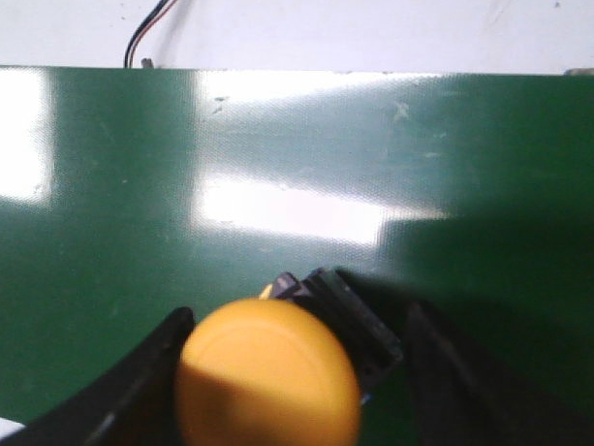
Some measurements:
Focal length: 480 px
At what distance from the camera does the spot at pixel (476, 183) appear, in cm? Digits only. 15.4
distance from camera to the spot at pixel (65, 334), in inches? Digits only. 7.6
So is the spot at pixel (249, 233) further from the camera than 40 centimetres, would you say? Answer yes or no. no
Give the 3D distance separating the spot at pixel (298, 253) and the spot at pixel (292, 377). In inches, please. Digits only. 3.3
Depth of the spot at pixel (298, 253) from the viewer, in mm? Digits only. 169
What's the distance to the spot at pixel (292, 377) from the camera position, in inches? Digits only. 3.4
